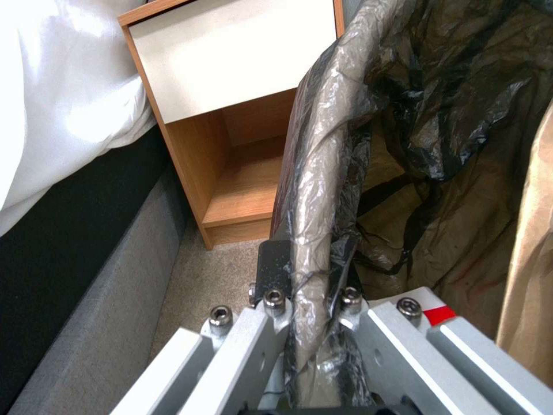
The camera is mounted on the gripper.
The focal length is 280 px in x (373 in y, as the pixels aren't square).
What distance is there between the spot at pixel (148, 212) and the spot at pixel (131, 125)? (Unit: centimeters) The distance is about 15.4 cm.
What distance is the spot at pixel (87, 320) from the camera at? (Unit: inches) Close to 16.8 in.
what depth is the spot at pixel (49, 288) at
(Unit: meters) Its depth is about 0.380 m.
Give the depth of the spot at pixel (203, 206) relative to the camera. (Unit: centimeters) Close to 70.2 cm.
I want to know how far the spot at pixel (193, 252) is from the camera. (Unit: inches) Maybe 28.7 in.
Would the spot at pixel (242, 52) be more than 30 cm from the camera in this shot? Yes.
